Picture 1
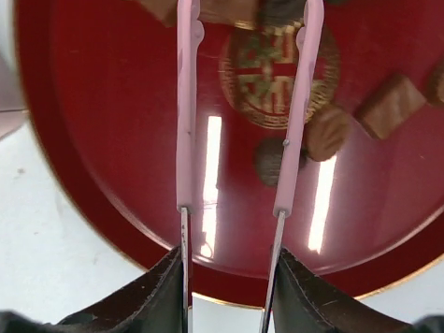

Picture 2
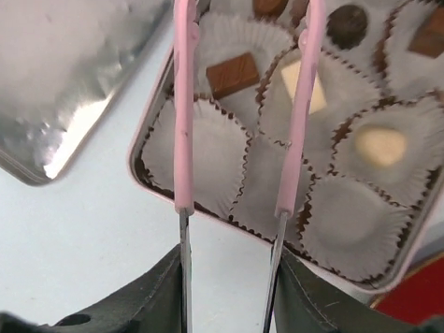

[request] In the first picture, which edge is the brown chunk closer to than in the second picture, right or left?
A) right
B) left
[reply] A
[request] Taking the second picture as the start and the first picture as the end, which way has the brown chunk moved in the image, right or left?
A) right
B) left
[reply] A
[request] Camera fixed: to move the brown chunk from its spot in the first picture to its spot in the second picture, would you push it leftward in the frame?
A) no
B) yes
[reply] B
